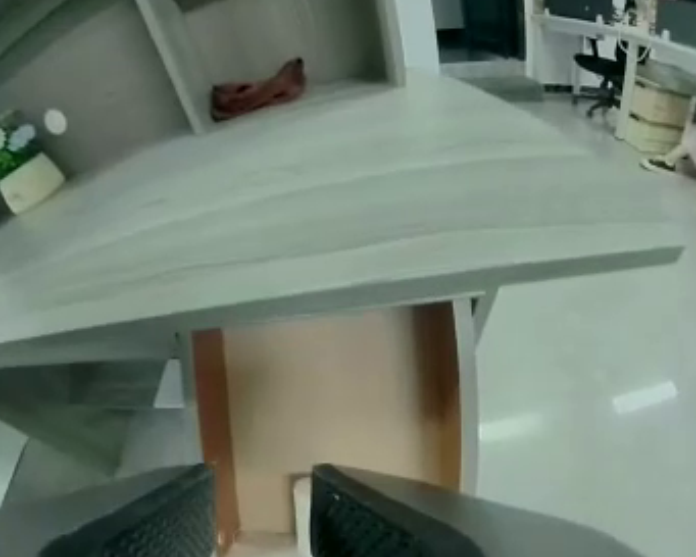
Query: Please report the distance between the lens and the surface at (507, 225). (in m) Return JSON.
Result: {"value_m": 0.126}
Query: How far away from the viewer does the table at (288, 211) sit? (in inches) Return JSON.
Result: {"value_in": 6.2}
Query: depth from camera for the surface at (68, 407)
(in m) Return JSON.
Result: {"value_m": 0.552}
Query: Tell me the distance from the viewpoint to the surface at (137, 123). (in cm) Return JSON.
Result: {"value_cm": 41.4}
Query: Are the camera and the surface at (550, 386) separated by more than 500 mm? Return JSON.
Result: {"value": true}
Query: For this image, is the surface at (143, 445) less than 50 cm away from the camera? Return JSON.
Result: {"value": false}
